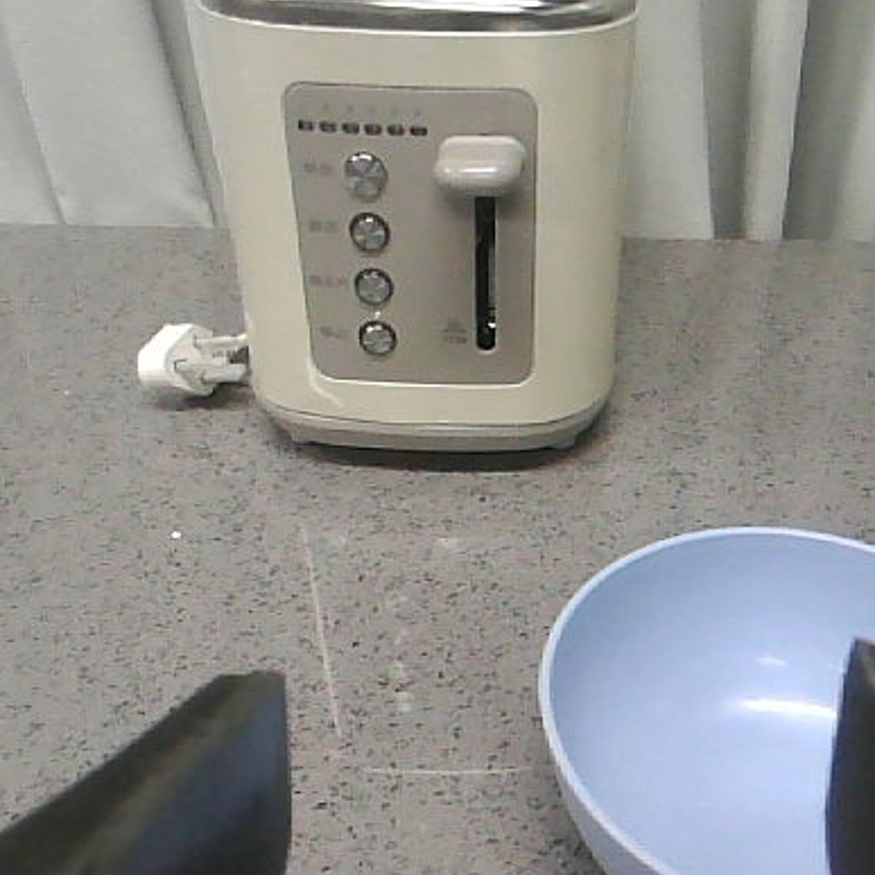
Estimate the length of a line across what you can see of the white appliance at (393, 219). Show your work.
Actual size ≈ 14.0 cm
Edges: (229, 219), (618, 219)
Size in the image = 618 - 229 = 389 px
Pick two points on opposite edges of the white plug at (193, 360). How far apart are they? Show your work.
Actual size ≈ 2.9 cm
Edges: (193, 326), (193, 394)
Size in the image = 394 - 326 = 68 px
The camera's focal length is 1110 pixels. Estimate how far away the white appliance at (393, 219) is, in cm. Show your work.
Distance = focal length · actual size / size in the image = 1110 · 14.0 / 389 = 39.9 cm
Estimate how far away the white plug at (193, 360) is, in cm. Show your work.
Distance = focal length · actual size / size in the image = 1110 · 2.9 / 68 = 47.3 cm
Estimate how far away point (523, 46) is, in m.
0.35
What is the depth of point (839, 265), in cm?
63.0
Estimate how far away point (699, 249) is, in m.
0.65
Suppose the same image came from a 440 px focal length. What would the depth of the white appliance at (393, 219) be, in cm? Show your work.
Distance = focal length · actual size / size in the image = 440 · 14.0 / 389 = 15.8 cm
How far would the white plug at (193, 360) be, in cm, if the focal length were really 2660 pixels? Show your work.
Distance = focal length · actual size / size in the image = 2660 · 2.9 / 68 = 113.4 cm
